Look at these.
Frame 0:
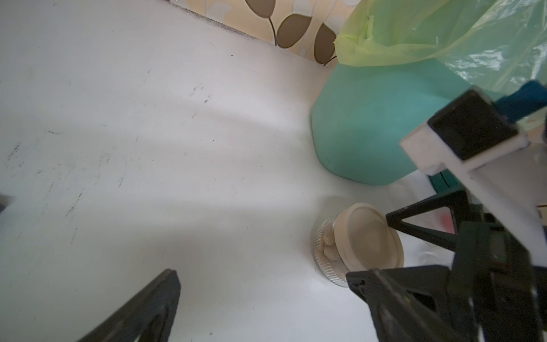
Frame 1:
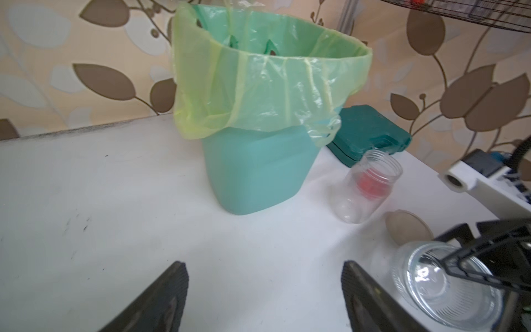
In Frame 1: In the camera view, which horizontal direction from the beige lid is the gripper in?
left

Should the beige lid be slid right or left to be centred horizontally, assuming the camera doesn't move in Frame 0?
left

